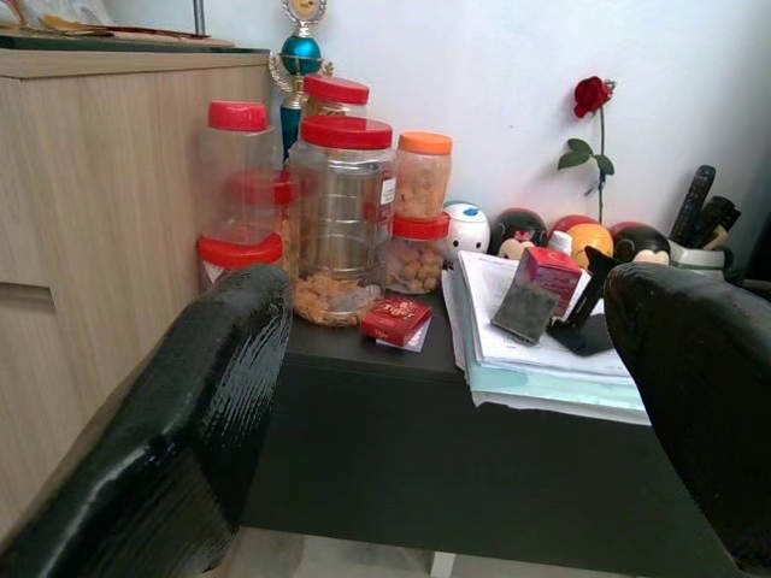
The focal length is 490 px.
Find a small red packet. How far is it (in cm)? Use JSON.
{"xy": [396, 320], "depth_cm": 61.8}
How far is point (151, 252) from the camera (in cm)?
47.3
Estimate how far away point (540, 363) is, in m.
0.52
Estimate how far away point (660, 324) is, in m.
0.08
